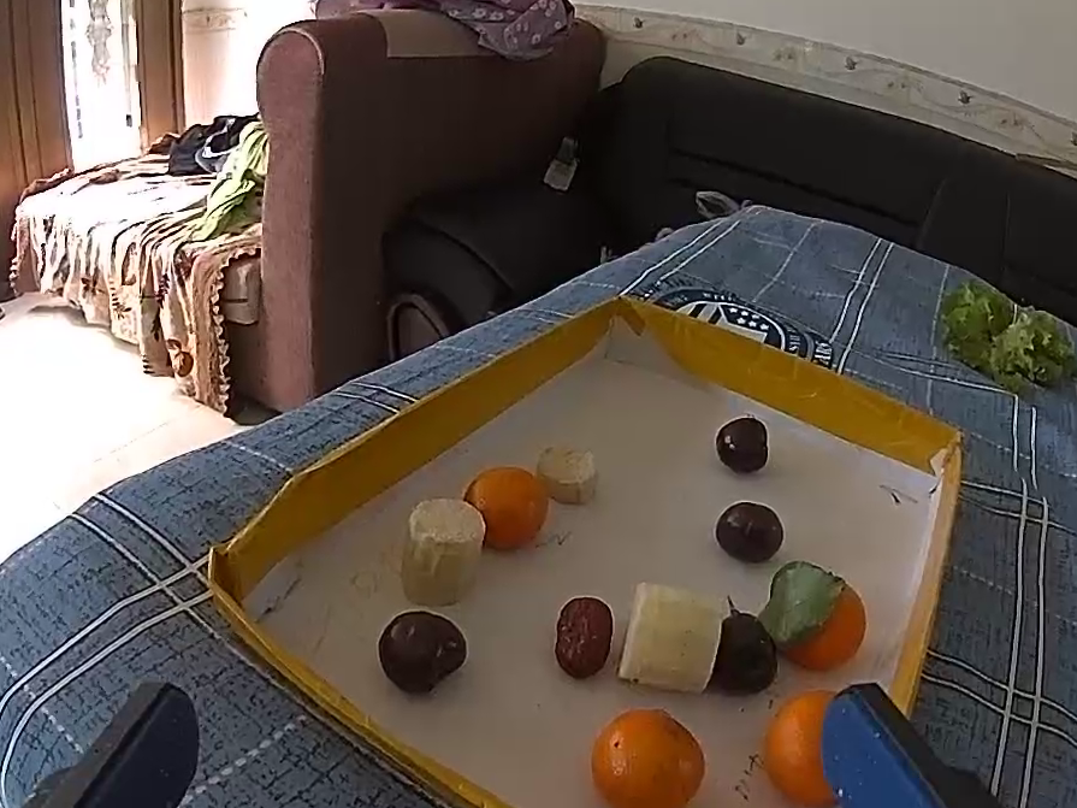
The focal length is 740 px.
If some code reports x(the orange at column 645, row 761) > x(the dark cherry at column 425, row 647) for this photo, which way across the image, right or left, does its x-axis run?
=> right
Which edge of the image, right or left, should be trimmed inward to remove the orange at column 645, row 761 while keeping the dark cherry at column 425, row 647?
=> right
